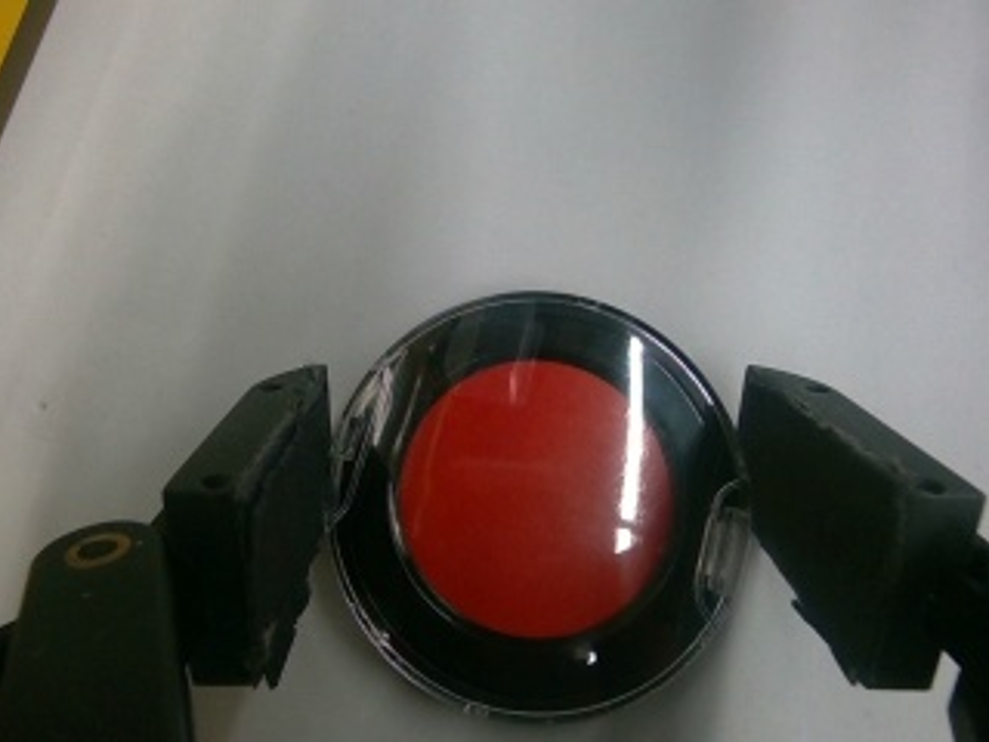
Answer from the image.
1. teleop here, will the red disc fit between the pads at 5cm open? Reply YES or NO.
YES.
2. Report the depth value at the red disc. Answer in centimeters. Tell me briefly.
Maybe 9.6cm.
